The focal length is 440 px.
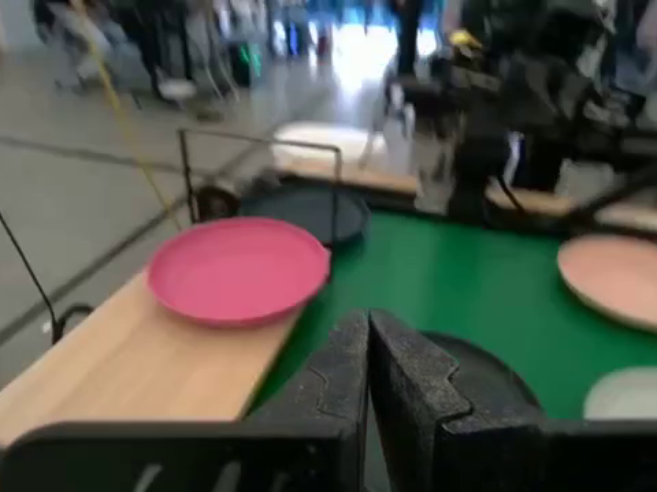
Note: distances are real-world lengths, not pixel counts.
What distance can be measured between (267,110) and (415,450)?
392.2 centimetres

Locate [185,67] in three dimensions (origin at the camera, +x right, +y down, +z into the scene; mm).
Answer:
(-1265, -1581, 3930)

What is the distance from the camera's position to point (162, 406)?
1.158 feet

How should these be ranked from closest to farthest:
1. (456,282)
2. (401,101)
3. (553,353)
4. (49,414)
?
(49,414) < (553,353) < (456,282) < (401,101)

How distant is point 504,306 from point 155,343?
0.394 meters

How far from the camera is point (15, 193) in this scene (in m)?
2.486

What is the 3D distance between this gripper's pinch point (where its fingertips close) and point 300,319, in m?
0.409

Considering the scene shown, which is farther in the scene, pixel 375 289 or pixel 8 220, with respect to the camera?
pixel 8 220

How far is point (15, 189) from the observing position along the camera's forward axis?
2.517m

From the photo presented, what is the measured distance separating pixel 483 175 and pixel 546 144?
33.3 cm

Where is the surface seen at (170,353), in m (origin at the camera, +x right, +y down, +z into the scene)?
(-0.143, 0.098, 0.401)

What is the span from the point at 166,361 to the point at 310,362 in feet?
1.181

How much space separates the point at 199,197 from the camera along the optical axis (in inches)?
27.33

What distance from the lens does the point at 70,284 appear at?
182.8 cm

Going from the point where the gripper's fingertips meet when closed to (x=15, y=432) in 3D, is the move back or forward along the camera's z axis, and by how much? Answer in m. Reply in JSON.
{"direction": "forward", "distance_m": 0.219}

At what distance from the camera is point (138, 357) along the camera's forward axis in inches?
15.62

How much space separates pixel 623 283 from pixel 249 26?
4239 millimetres

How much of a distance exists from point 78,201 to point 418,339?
272.9 cm

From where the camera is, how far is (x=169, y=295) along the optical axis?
0.468m

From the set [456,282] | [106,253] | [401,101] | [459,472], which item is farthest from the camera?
[106,253]

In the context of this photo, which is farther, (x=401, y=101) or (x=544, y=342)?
(x=401, y=101)

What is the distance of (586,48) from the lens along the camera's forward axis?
41.9cm

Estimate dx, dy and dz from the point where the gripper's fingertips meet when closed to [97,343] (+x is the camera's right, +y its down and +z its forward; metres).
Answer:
(-0.224, 0.070, 0.299)

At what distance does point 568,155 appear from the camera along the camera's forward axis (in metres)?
0.932

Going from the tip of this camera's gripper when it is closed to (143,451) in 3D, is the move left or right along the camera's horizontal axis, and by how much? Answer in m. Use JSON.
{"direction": "left", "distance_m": 0.025}

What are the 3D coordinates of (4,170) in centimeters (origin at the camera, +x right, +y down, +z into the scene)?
(-198.3, -46.5, 270.9)
